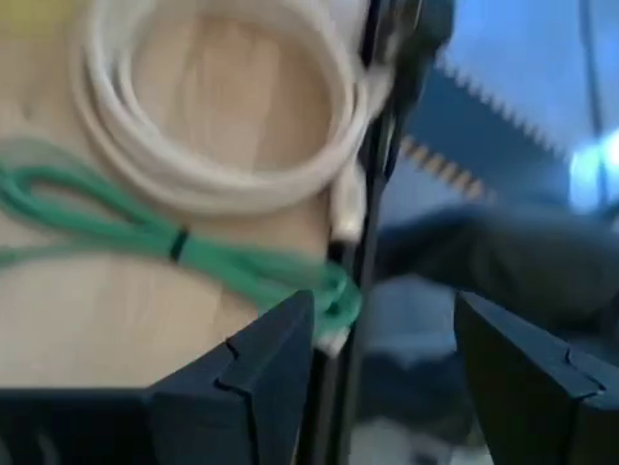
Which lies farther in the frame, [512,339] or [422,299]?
[422,299]

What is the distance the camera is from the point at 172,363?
18.3 centimetres

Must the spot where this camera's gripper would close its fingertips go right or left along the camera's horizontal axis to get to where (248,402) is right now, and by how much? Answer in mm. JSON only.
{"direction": "left", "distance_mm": 28}

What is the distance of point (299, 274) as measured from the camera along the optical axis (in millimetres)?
213

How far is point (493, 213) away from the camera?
715 mm

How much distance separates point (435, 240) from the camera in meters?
0.761

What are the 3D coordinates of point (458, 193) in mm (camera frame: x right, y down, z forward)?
(490, -129, 1335)

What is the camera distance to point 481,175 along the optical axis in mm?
1415

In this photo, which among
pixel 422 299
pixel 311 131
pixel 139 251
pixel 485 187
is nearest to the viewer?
pixel 139 251

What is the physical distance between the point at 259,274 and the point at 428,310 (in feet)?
2.794

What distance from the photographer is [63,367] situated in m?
0.167

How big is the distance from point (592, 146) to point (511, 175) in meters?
0.734

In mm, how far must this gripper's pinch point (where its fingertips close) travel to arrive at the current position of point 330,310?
107

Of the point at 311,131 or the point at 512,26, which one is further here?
the point at 512,26

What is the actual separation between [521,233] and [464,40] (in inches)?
50.14

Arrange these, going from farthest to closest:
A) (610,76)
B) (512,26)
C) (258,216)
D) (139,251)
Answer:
1. (610,76)
2. (512,26)
3. (258,216)
4. (139,251)

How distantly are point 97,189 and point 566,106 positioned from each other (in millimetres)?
2199

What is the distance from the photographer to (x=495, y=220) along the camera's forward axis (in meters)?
0.701

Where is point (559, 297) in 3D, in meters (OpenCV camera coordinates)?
(0.396, 0.103, 0.627)

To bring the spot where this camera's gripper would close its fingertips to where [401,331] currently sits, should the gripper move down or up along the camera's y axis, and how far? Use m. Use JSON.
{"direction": "down", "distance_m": 0.206}

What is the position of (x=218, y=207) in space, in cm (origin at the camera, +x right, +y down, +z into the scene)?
(-4.2, -1.2, 20.0)

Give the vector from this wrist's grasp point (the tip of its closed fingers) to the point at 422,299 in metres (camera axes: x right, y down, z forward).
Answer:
(0.253, 0.140, 0.875)

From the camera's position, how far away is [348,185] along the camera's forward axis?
0.227 metres

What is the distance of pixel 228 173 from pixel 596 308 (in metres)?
0.649

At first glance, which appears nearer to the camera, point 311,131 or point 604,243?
point 311,131

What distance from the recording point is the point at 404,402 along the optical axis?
26.55 inches

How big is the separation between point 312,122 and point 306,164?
0.042 meters
